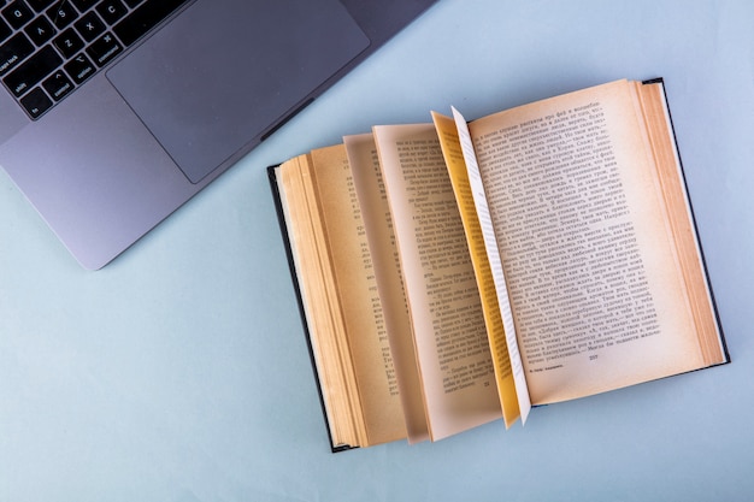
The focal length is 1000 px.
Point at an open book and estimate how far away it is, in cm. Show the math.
Location: (498, 265)
Opposite edges: (302, 308), (693, 222)
Apparent size = sqrt((693 - 302)^2 + (308 - 222)^2) = 400 px
Real size ≈ 26.6 cm
Depth = focal length * real size / apparent size = 1000 * 26.6 / 400 = 66.5 cm
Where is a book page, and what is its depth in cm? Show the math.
Location: (585, 244)
Opposite edges: (552, 100), (619, 387)
Apparent size = sqrt((619 - 552)^2 + (387 - 100)^2) = 295 px
Real size ≈ 19.6 cm
Depth = focal length * real size / apparent size = 1000 * 19.6 / 295 = 66.4 cm
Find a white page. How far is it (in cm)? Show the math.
Location: (494, 265)
Opposite edges: (458, 111), (525, 421)
Apparent size = sqrt((525 - 458)^2 + (421 - 111)^2) = 317 px
Real size ≈ 20.5 cm
Depth = focal length * real size / apparent size = 1000 * 20.5 / 317 = 64.7 cm
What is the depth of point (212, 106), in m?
0.680
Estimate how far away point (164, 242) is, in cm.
70.9
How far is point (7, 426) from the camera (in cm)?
72.1
